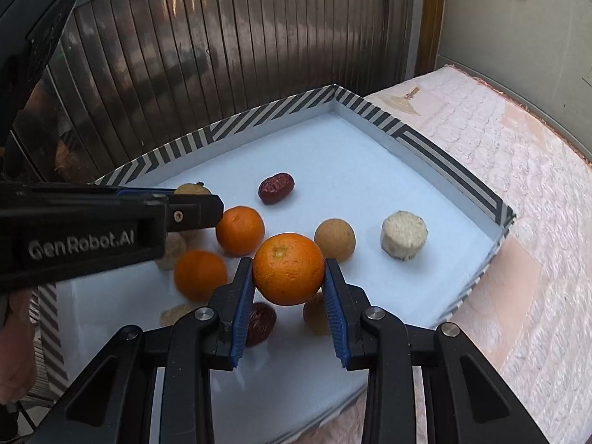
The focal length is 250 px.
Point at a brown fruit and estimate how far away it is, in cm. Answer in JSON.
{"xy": [335, 236], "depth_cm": 14.6}
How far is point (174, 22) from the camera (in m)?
0.23
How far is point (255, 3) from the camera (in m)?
0.27
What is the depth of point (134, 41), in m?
0.21
